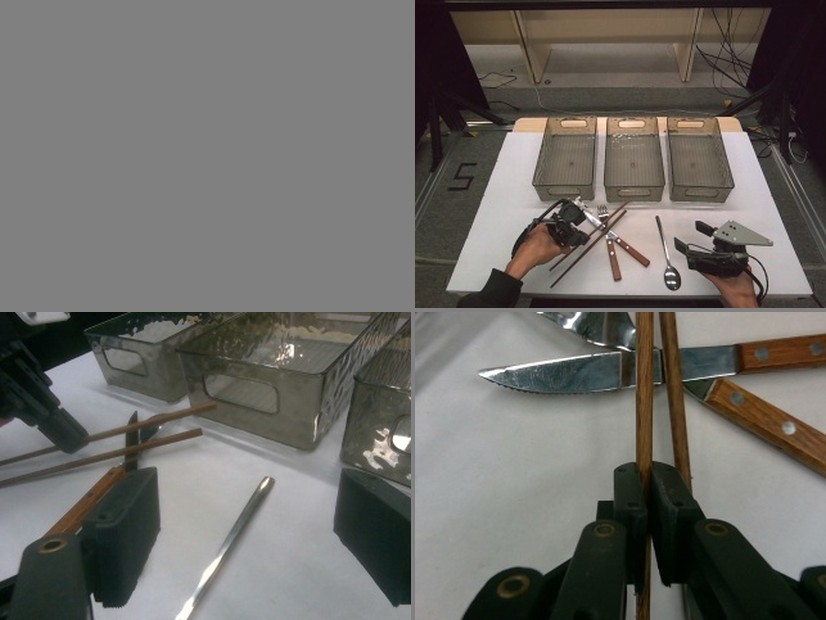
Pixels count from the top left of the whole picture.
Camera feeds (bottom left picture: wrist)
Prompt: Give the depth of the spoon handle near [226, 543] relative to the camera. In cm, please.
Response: Depth: 19.8 cm.

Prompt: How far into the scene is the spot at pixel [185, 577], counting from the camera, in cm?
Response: It's about 18.6 cm away.

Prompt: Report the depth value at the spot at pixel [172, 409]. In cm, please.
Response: Depth: 34.6 cm.

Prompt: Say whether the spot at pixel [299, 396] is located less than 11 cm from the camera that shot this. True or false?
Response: False.

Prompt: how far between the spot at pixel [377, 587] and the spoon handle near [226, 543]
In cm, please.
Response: Just about 9.7 cm.

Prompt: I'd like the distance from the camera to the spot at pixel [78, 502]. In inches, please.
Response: Depth: 9.4 in.

